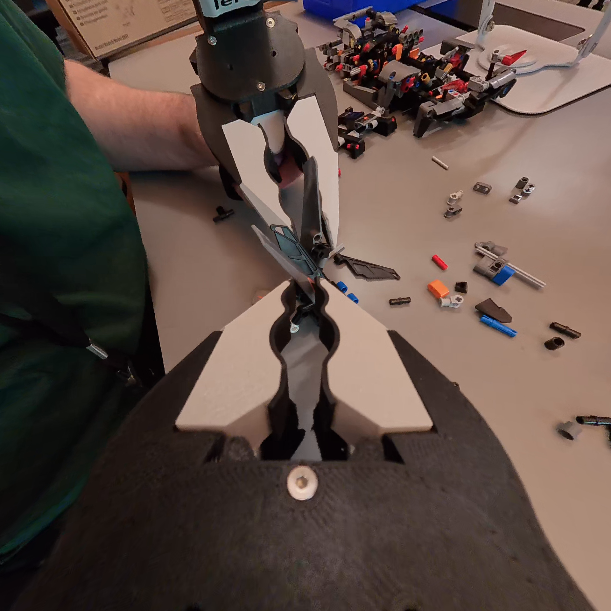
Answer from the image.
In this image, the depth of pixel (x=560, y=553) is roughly 13.3 cm.
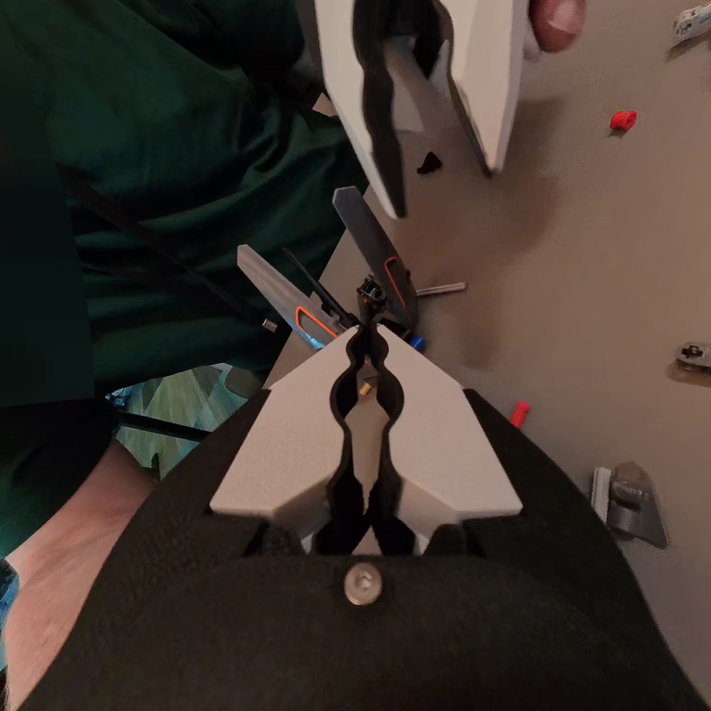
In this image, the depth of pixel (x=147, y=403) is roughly 376.2 cm.
